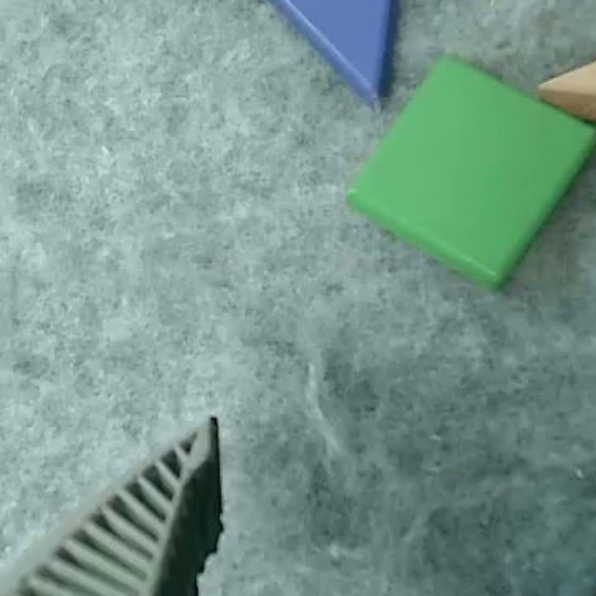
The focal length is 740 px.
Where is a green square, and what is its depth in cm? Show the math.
Location: (476, 162)
Endpoints: (421, 246), (520, 92)
Size in the image = sqrt((520 - 421)^2 + (246 - 92)^2) = 183 px
True size ≈ 3.5 cm
Distance from the camera = focal length * true size / size in the image = 740 * 3.5 / 183 = 14.2 cm
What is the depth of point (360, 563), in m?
0.145
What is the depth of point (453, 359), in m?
0.147
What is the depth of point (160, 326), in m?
0.164
